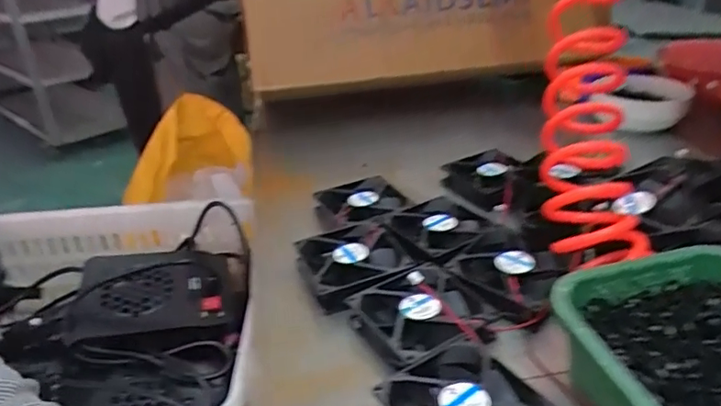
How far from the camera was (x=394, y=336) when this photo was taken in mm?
421

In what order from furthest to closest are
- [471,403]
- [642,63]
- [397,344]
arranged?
[642,63] → [397,344] → [471,403]

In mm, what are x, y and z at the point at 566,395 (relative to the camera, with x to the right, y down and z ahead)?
(151, 141, 393)

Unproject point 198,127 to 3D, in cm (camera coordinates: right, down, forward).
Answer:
(-36.6, -17.1, 121.2)

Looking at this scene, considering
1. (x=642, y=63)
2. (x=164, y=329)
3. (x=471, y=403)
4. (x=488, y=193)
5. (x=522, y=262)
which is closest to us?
(x=471, y=403)

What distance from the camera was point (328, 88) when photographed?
2.836ft

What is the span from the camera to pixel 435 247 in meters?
0.519

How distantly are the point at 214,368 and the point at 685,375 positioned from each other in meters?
0.532

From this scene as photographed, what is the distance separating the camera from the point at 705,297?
38.9cm

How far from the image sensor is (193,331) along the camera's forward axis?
0.699 metres

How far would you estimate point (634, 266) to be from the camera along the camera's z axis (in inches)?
15.67

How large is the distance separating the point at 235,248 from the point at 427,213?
398 millimetres

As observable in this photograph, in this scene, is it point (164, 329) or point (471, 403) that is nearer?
point (471, 403)

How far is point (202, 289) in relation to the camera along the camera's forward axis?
0.735 meters

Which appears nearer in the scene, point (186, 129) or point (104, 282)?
point (104, 282)

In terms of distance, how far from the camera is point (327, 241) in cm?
54.6

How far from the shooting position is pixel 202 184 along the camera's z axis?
1.263 metres

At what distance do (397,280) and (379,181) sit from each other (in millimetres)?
191

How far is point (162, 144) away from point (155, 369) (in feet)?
1.708

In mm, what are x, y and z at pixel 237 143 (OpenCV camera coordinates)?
(-290, -139, 1262)

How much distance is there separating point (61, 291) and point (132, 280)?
0.244 metres

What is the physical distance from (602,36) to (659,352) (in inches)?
10.74
